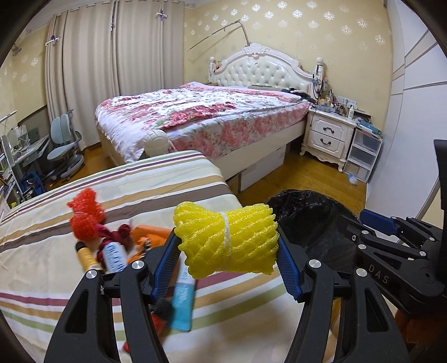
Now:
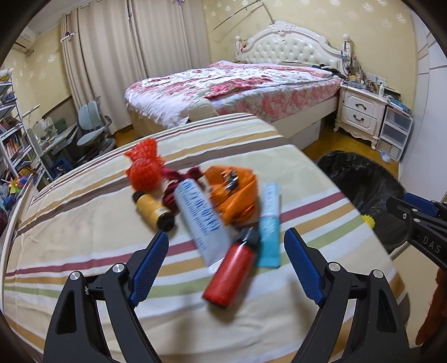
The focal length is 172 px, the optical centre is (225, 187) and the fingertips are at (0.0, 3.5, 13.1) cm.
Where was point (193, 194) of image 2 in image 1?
[115, 258]
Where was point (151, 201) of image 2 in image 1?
[87, 256]
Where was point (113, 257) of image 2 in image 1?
[63, 299]
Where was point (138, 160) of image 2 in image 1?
[78, 213]
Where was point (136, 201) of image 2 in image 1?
[77, 252]
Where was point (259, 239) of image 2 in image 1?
[171, 306]
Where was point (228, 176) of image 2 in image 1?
[143, 246]
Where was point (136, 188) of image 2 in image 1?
[78, 238]
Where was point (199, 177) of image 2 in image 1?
[128, 234]
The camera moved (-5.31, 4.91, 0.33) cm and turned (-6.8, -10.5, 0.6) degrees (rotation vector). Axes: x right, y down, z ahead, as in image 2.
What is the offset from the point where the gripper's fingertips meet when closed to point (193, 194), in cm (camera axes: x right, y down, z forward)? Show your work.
Same point in image 1: (115, 258)
Lens distortion: too large to triangulate
Depth ≈ 16.1 cm
Right of the camera = (x - centre x) · depth / focal length = (193 - 225) · 16.1 / 172 = -3.0 cm
Down from the camera = (y - centre y) · depth / focal length = (194 - 187) · 16.1 / 172 = 0.7 cm
From the fingertips = (right, down, depth) - fingertips = (-3.0, 0.7, 16.1) - (0.0, 3.5, 13.1) = (-3.0, -2.8, 3.0) cm
Between the fingers? no
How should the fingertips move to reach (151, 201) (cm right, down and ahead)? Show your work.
Same point in image 1: (87, 256)
Lens distortion: too large to triangulate
Depth ≈ 17.4 cm
Right of the camera ≈ -8.1 cm
Down from the camera ≈ 1.5 cm
From the fingertips = (right, down, depth) - fingertips = (-8.1, 1.5, 17.4) - (0.0, 3.5, 13.1) = (-8.1, -2.0, 4.3) cm
Between the fingers? no
